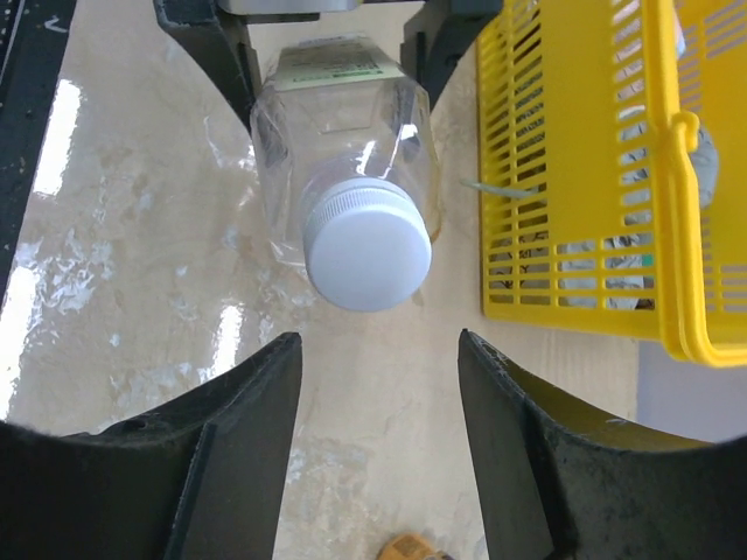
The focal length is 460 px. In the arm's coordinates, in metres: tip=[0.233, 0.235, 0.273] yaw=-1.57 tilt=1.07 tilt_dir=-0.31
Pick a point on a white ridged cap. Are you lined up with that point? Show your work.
White ridged cap: pixel (365, 251)
Going straight down, the gripper lands at: (224, 341)
Gap right in the image ≈ -0.009 m (measured parallel to the ground, though from here the point appears right of the landing spot)
Gap up in the image ≈ 0.027 m
Image right, in the arm's axes = (cos(yaw), sin(yaw)) = (cos(-1.57), sin(-1.57)) = (0.001, -1.000)
Image up, in the arm's axes = (-sin(yaw), cos(yaw)) = (1.000, 0.001)
Move = gap right · image right + gap up · image up = -0.009 · (0.001, -1.000) + 0.027 · (1.000, 0.001) = (0.027, 0.009) m
Goal = tip + move = (0.233, 0.235) + (0.027, 0.009) = (0.260, 0.244) m
Distance to move = √(0.027² + 0.009²) = 0.028 m
Lined up (within 0.02 m)? 0.028 ≥ 0.02, so no
